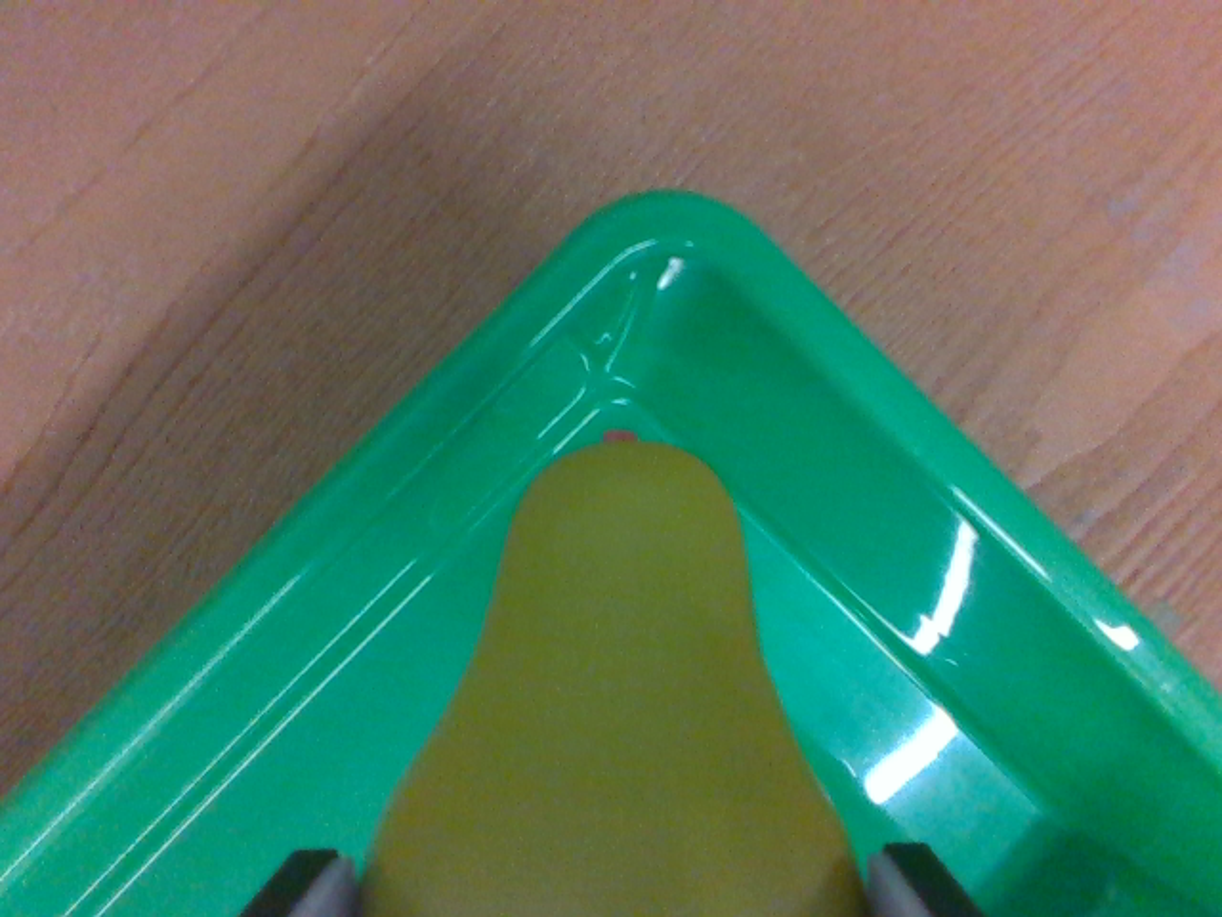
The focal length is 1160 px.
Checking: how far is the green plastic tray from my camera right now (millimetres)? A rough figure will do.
345 mm or so.

